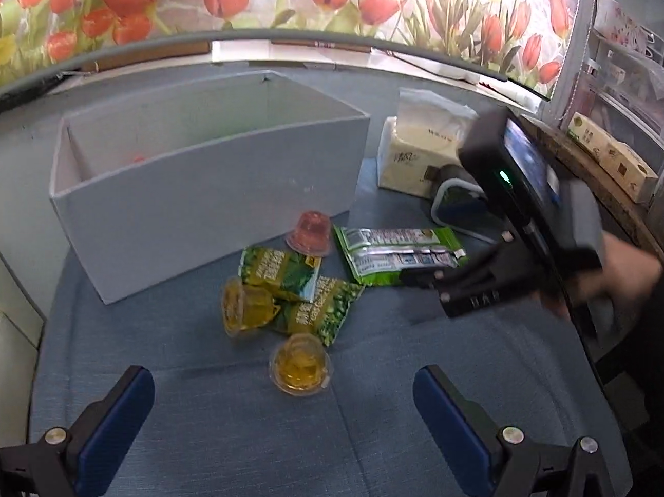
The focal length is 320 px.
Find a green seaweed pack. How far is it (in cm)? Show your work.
Pixel: (289, 275)
Endpoints: (239, 266), (316, 281)
Apparent size = √((316 - 239)² + (281 - 266)²) = 78 px
Actual size ≈ 6.6 cm
Distance from the camera = focal length · actual size / apparent size = 320 · 6.6 / 78 = 27.1 cm
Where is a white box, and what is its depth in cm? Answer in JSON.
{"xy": [167, 180], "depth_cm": 20.7}
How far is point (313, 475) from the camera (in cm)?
17.9
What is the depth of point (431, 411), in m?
0.092
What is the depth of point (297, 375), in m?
0.210
